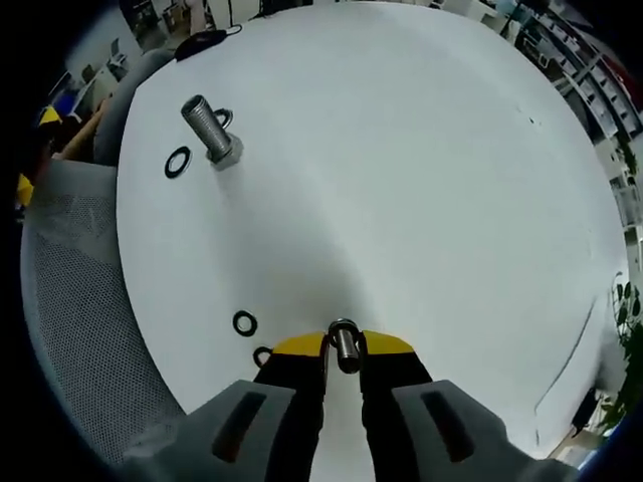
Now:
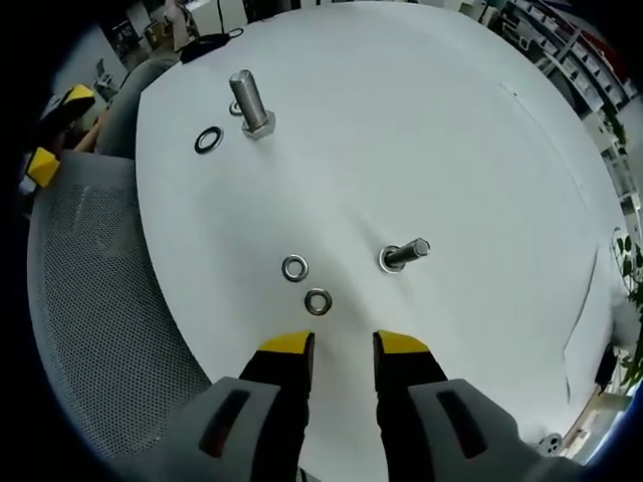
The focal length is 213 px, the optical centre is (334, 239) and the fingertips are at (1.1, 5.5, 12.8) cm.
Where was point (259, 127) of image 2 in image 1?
[221, 157]
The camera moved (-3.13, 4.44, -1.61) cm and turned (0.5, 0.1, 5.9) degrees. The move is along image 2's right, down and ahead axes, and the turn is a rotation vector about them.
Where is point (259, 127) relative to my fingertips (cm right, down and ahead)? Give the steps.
Match in image 1: (221, 157)
Lens distortion: too large to triangulate
Estimated depth ≈ 16.5 cm
Right of the camera ≈ -6.8 cm
Down from the camera ≈ -10.3 cm
Offset = (right, down, depth) - fingertips = (-6.8, -10.3, 16.5) - (1.1, 5.5, 12.8) = (-7.9, -15.8, 3.7) cm
Would the fingertips close on that exact spot? no
